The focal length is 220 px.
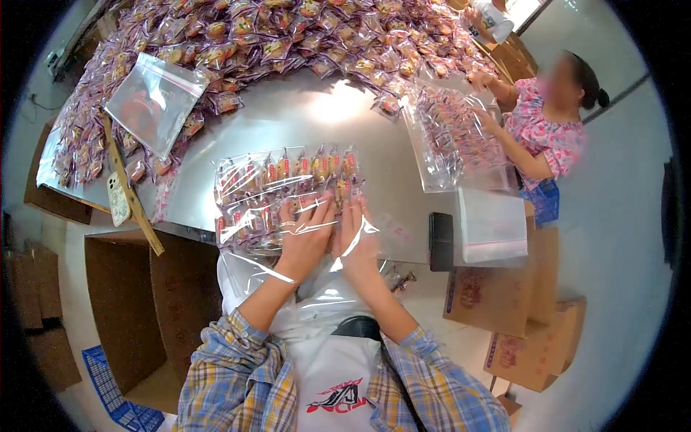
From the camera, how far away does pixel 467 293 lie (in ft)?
3.471

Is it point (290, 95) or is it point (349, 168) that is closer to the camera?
point (349, 168)

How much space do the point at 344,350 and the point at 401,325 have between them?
12.1cm

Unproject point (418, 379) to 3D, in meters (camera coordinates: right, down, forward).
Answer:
(0.110, 0.235, 0.235)

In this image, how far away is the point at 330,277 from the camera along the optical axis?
582mm

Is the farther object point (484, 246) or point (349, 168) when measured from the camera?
point (484, 246)

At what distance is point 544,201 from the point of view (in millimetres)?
1401

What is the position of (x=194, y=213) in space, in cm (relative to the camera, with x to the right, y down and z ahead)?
(-37.6, -0.1, 48.0)

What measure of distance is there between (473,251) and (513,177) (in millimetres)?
447

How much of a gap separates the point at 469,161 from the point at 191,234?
128.9cm

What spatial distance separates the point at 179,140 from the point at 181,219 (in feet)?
0.715

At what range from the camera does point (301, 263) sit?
1.292 ft

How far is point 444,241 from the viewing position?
555 mm

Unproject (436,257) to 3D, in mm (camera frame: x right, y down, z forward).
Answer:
(254, 118, 547)

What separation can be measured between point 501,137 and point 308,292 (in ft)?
2.865

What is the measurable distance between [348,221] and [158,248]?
1.528 ft

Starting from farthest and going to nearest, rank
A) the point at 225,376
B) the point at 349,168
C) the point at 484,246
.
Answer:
1. the point at 484,246
2. the point at 349,168
3. the point at 225,376

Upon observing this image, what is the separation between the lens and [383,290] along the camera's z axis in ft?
1.316

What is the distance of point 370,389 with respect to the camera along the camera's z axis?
238mm

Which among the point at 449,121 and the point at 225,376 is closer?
the point at 225,376

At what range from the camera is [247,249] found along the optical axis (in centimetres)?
45.4

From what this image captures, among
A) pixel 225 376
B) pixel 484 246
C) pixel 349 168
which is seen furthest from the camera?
pixel 484 246

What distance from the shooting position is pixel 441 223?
1.844 ft
